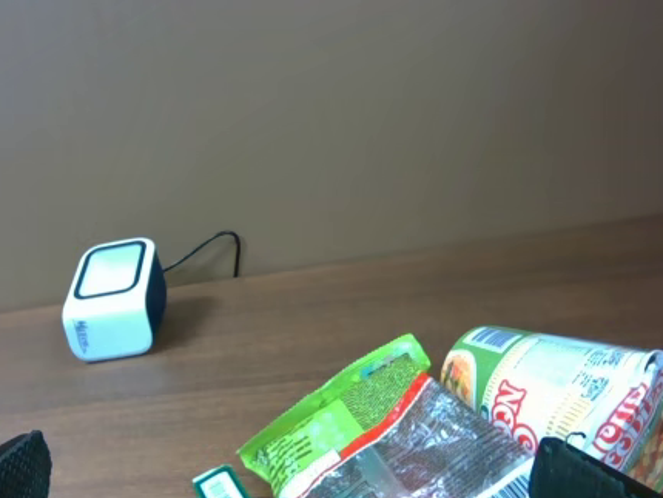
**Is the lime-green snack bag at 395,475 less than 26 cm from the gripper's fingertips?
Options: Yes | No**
Yes

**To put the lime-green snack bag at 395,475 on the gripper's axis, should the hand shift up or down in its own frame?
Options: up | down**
down

